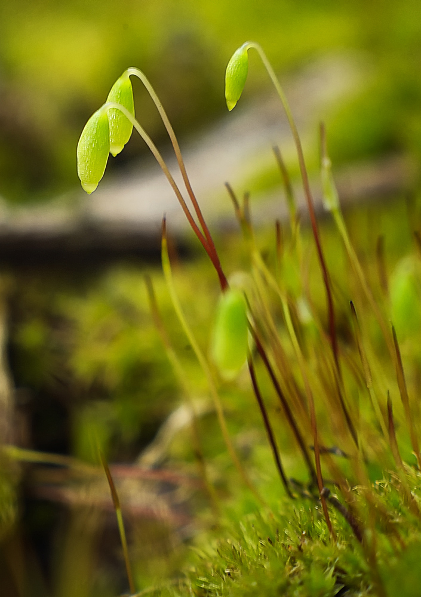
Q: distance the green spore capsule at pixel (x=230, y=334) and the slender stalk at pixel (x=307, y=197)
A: 8 millimeters.
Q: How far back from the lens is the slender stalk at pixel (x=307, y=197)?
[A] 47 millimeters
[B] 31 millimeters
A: B
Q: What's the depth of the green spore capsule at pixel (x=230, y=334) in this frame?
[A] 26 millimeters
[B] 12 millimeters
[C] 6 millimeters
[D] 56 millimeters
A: A
